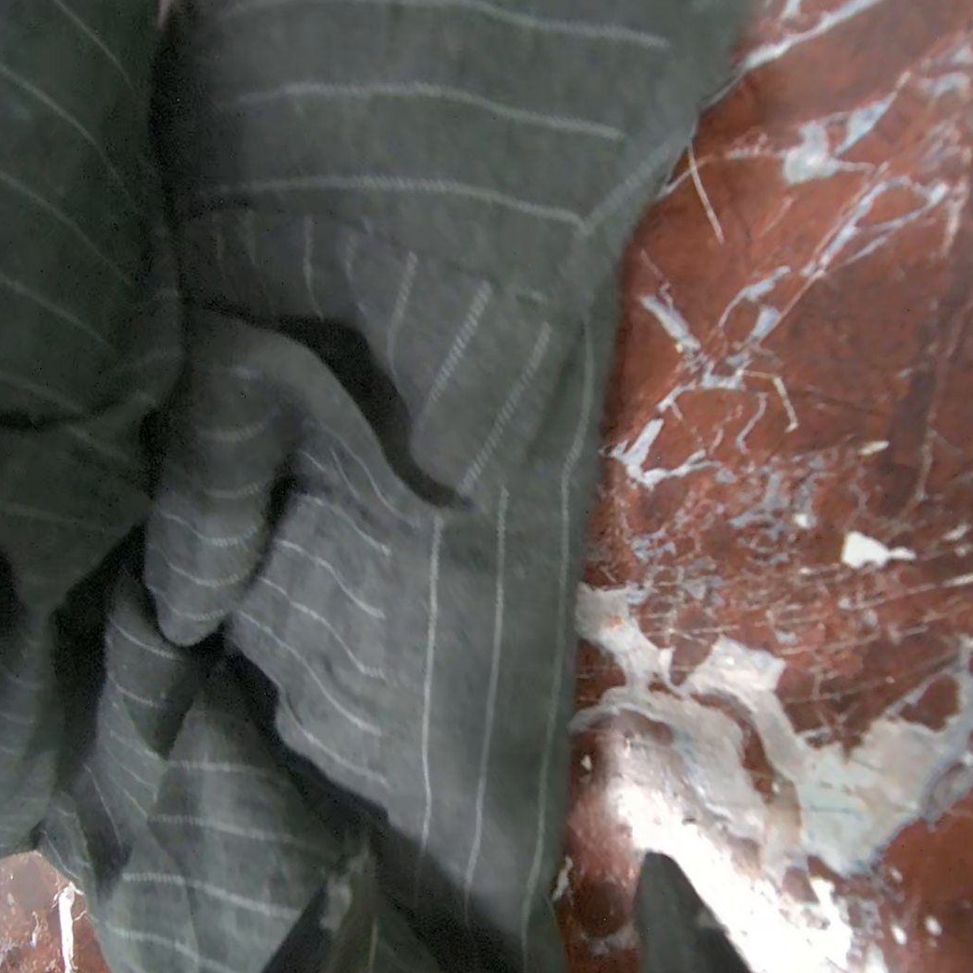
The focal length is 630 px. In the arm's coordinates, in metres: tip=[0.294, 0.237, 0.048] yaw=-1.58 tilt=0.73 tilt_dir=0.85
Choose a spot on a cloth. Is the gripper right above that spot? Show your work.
Cloth: at (224, 304)
Spot straight below the gripper: (576, 807)
Offset right in the picture: about -0.054 m
Offset up in the picture: about 0.088 m
Picture right, in the arm's axes = (cos(yaw), sin(yaw)) = (cos(-1.58), sin(-1.58)) = (-0.009, -1.000)
Picture up, in the arm's axes = (-sin(yaw), cos(yaw)) = (1.000, -0.009)
Move = offset right * picture right + offset up * picture up = -0.054 * (-0.009, -1.000) + 0.088 * (1.000, -0.009) = (0.088, 0.053) m
Target = tip + move = (0.294, 0.237) + (0.088, 0.053) = (0.382, 0.290) m
Distance to move = sqrt(0.088^2 + 0.053^2) = 0.103 m
Lined up (within 0.02 m)? 0.103 >= 0.02, so no
